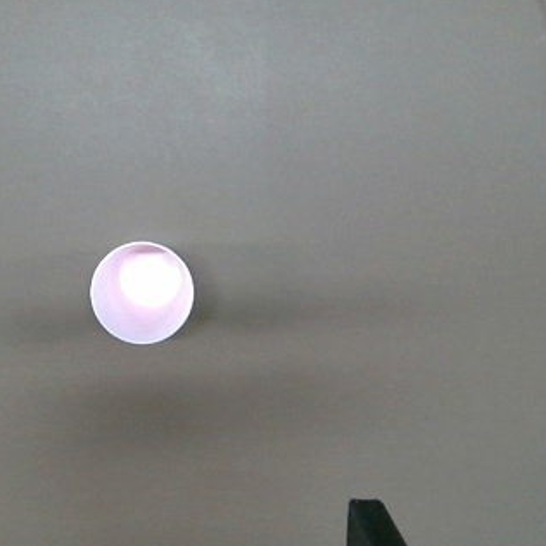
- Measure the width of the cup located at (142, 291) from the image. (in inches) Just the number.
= 3.1
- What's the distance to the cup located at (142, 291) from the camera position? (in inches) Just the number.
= 21.0
